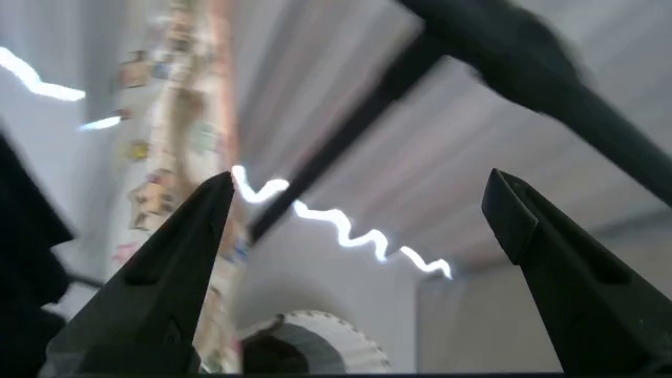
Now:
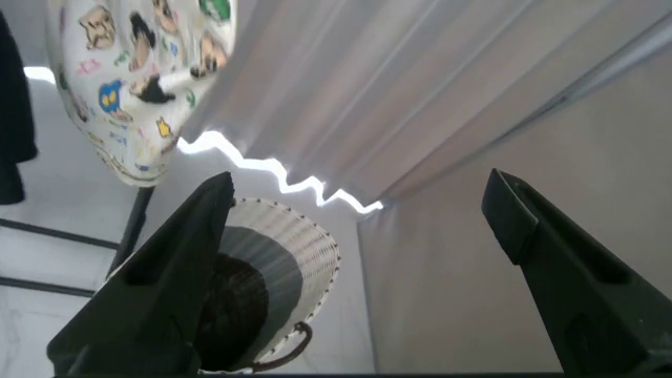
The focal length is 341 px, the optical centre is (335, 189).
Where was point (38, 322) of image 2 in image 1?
out of view
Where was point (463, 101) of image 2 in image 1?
[567, 184]
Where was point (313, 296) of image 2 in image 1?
out of view
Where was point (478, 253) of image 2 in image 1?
hidden
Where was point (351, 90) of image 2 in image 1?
[430, 161]
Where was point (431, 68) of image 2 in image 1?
[531, 148]
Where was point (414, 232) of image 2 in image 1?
[481, 317]
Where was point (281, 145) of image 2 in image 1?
[347, 199]
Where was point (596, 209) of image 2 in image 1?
out of view
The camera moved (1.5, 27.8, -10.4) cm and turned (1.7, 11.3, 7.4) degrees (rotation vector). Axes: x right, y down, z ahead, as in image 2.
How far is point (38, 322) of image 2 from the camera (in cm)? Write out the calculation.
In image 1: out of view, so can't triangulate
Depth by eye ≈ 82.6 cm
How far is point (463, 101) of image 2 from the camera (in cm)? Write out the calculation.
In image 1: (567, 184)
Lens distortion: small
Without the rotation = (567, 184) rotated by (-1.7, -11.3, -7.4) degrees = (478, 171)
Parallax in y = 171 - 101 = 70 px
Pixels from centre = 171 - 189 = -18 px
Depth = (focal length · move down - pixels from centre · move ahead) / parallax = (341 · 27.8 - (-18) · (-10.4)) / 70 = (9479.8 - 187.2) / 70 = 9292.6 / 70 = 132.8 cm
